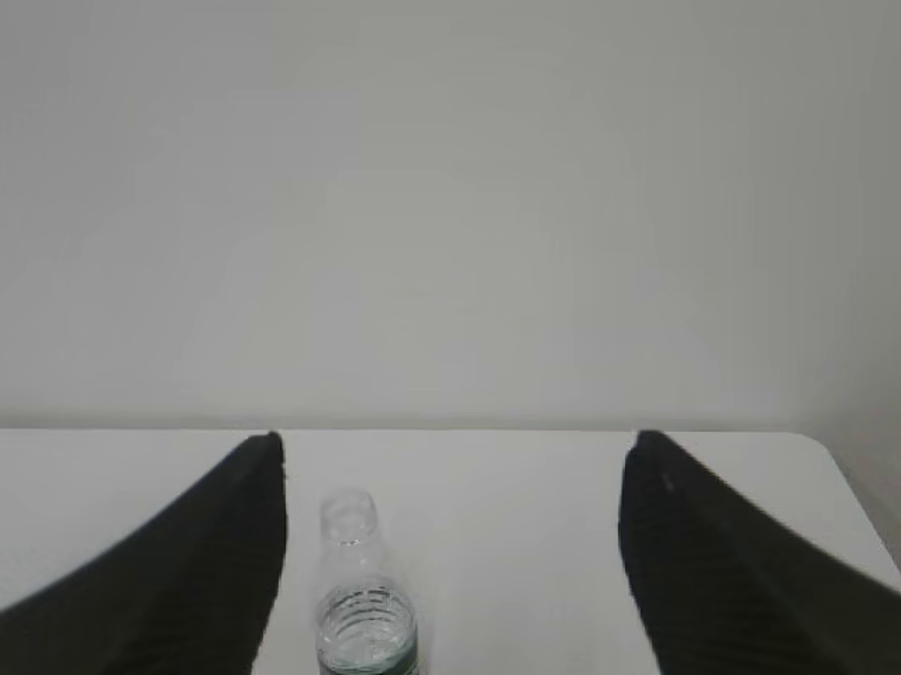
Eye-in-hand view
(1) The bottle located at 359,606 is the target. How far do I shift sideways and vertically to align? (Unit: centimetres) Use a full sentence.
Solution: In the plane normal to the approach direction, the tool must move to align with the bottle located at 359,606 by 4.5 centimeters to the left and 23.4 centimeters down.
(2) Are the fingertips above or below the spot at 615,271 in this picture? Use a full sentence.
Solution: In the picture, the fingertips are below the spot at 615,271.
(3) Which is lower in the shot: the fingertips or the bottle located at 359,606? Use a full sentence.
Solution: The bottle located at 359,606 is lower in the shot.
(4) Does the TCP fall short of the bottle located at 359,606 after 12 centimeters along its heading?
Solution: Yes.
